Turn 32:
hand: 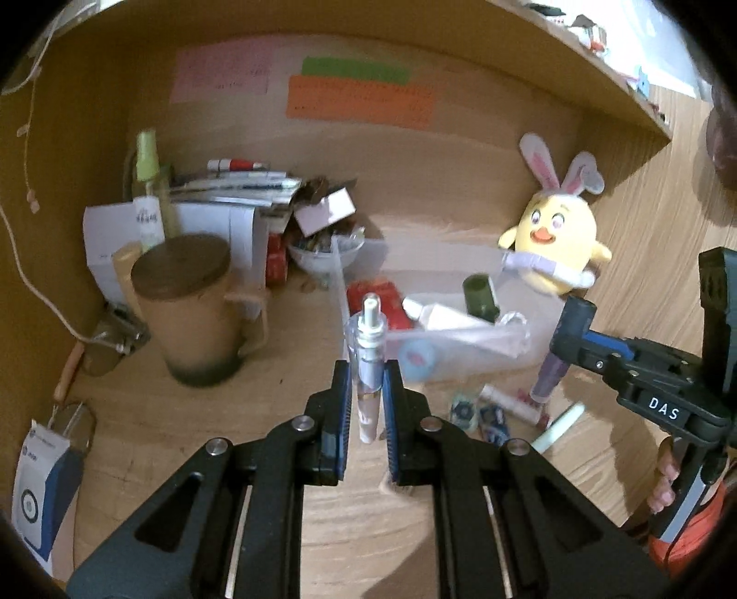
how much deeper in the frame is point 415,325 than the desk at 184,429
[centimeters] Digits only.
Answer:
14.7
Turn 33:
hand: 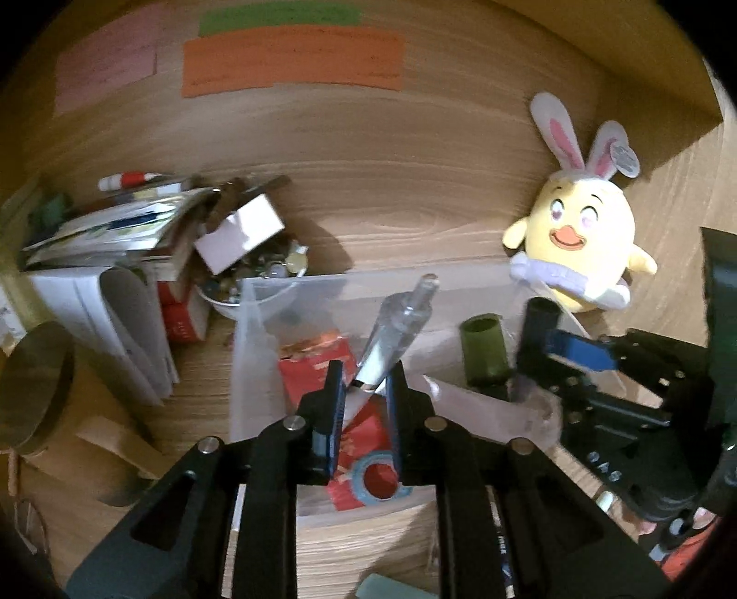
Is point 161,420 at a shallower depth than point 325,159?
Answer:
yep
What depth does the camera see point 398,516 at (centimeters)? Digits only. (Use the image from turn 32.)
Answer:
15.9
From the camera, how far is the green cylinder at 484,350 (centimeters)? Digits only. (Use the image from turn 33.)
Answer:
20.4
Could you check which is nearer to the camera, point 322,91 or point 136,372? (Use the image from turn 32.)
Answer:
point 136,372
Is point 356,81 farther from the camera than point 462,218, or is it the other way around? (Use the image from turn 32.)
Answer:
point 462,218
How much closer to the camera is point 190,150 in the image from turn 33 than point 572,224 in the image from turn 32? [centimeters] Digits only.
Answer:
14.3
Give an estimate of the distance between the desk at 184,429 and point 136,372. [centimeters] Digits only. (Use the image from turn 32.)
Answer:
9.7
